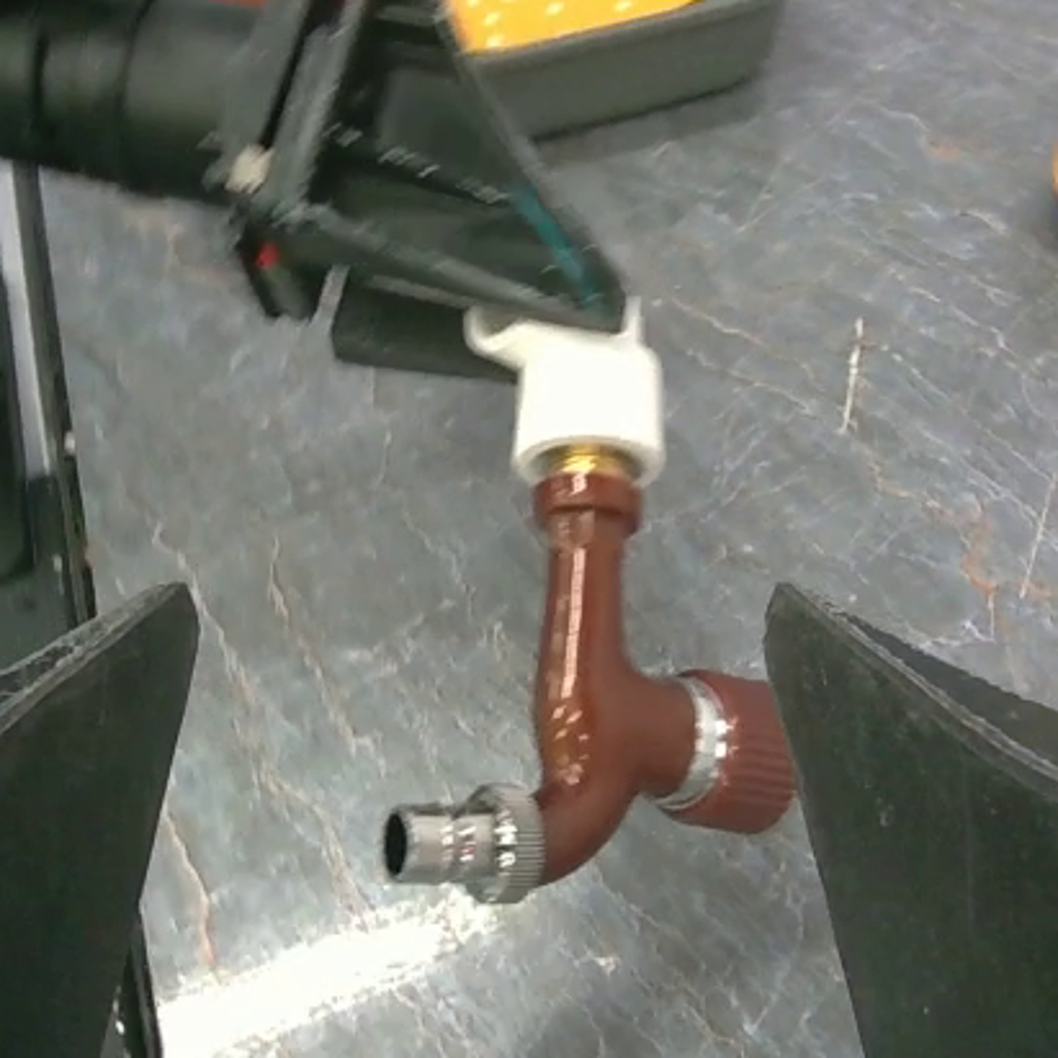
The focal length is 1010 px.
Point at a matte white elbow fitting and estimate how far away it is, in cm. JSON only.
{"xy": [590, 387], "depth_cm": 24.1}
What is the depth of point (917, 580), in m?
0.351
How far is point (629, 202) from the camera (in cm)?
49.2
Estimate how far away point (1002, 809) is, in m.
0.082
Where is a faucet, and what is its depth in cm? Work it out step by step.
Position in the image: (688, 742)
Endpoints: (581, 334), (590, 859)
Span in pixels = √((590 − 581)² + (859 − 334)²) = 525 px
True span ≈ 12.0 cm
Distance = focal length × true span ÷ span in pixels = 1010 × 12.0 ÷ 525 = 23.1 cm
